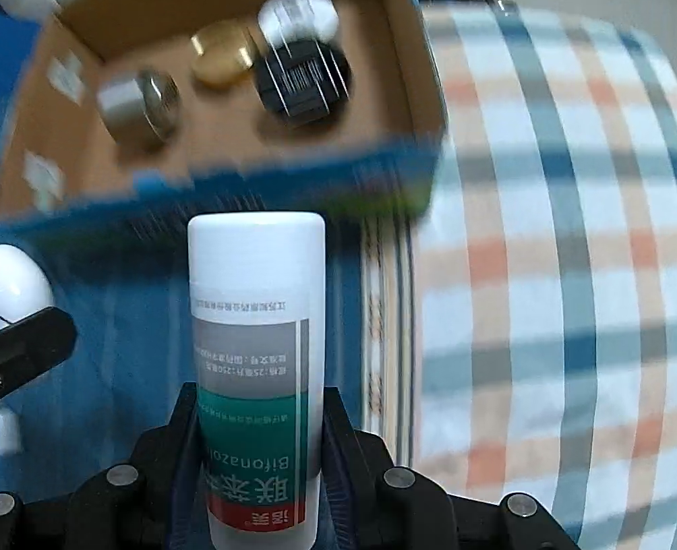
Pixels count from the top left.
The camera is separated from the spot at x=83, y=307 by 33.7 cm.
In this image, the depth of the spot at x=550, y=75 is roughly 32.5 cm.
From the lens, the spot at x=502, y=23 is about 34.3 cm away.
